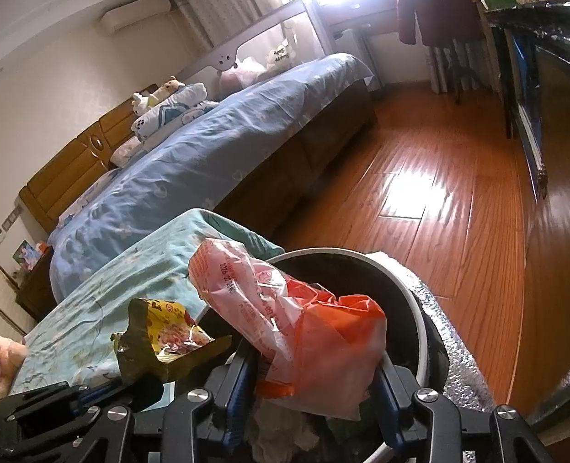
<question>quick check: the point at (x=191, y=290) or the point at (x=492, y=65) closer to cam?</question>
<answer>In the depth comparison of the point at (x=191, y=290) and the point at (x=492, y=65), the closer one is the point at (x=191, y=290).</answer>
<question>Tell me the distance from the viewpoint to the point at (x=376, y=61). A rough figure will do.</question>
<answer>As far as I can tell, the point at (x=376, y=61) is 7 feet from the camera.</answer>
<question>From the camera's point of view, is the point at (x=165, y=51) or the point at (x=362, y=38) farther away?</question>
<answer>Between the point at (x=362, y=38) and the point at (x=165, y=51), the more distant from the lens is the point at (x=165, y=51).</answer>
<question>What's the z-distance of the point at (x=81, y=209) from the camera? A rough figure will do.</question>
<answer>The distance between the lens and the point at (x=81, y=209) is 6 feet.</answer>
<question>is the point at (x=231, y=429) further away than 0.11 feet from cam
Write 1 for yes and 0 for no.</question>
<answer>1</answer>
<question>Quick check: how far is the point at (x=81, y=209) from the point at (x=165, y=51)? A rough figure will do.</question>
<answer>The Euclidean distance from the point at (x=81, y=209) to the point at (x=165, y=51) measures 7 feet.</answer>
